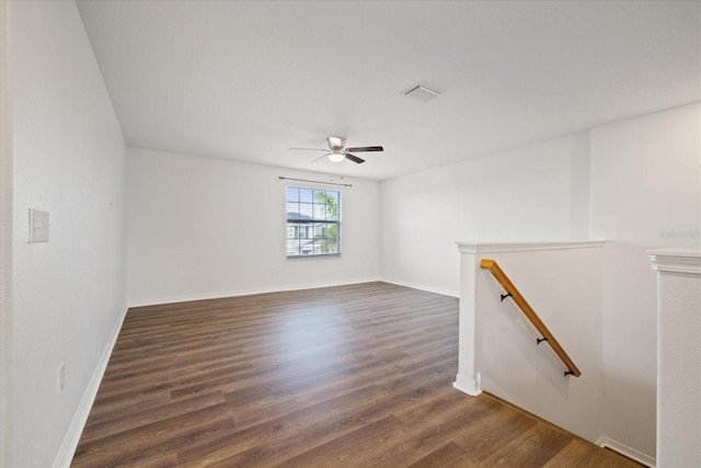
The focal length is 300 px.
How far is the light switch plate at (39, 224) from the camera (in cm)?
119.5
